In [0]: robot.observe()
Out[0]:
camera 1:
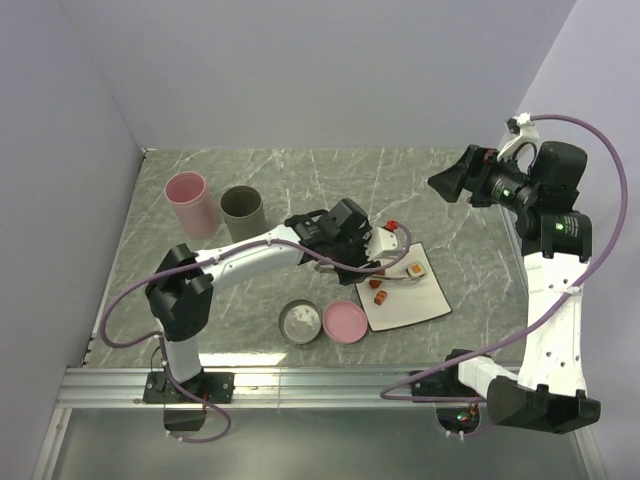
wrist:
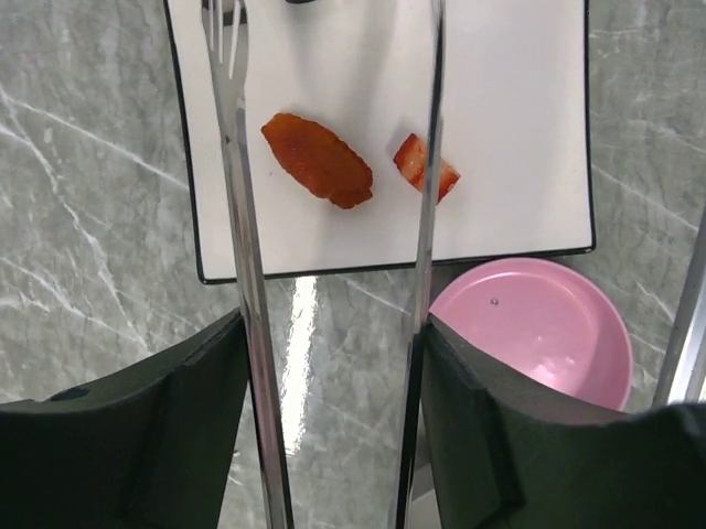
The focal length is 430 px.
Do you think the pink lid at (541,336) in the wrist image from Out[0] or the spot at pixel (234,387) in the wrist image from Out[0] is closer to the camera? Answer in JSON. {"result": "spot at pixel (234,387) in the wrist image from Out[0]"}
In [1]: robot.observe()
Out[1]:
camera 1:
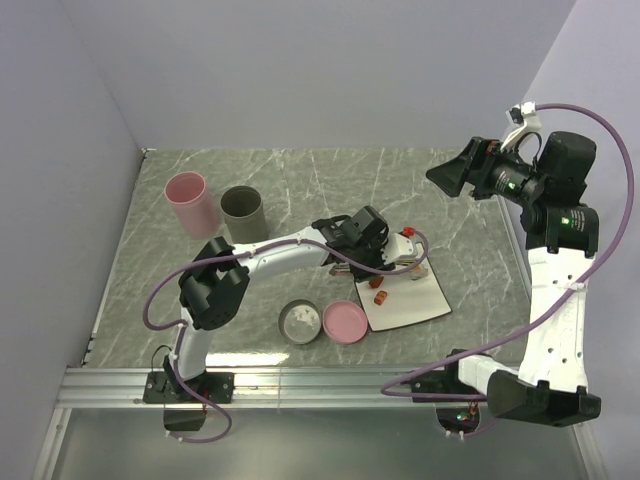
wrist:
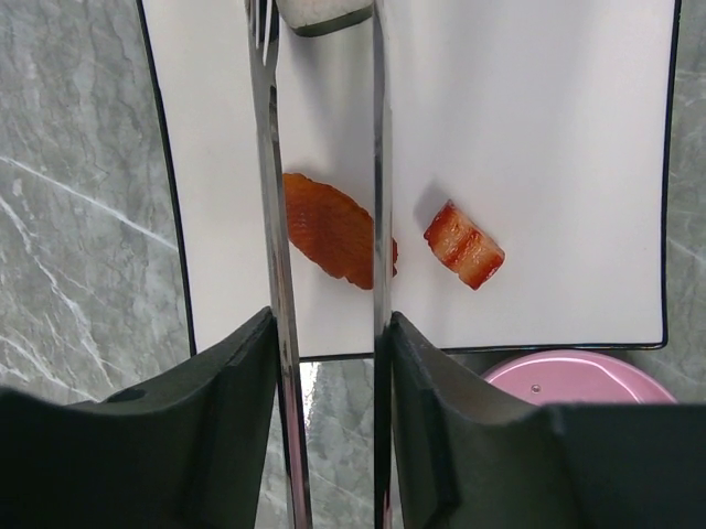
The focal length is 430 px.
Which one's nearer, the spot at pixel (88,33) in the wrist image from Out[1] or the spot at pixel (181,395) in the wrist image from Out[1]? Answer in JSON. {"result": "spot at pixel (181,395) in the wrist image from Out[1]"}
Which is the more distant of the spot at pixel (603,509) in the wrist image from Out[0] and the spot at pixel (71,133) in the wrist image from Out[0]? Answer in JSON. {"result": "spot at pixel (71,133) in the wrist image from Out[0]"}
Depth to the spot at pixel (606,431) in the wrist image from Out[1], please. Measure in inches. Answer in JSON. {"result_in": 1.3}
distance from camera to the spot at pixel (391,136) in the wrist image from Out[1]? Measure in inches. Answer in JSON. {"result_in": 7.5}
